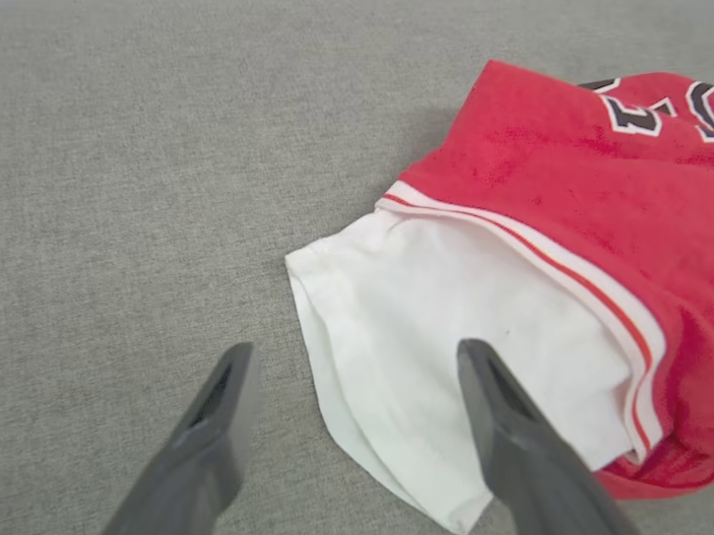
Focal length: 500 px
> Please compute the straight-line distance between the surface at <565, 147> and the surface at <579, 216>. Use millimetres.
38 mm
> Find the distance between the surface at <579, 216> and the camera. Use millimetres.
203 mm
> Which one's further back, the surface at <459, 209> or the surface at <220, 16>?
the surface at <220, 16>
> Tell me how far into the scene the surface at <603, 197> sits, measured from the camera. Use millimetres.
205 mm
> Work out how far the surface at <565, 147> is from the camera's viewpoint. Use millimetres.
222 mm
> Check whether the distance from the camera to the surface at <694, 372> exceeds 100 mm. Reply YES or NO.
YES
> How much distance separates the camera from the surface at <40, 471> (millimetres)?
172 mm
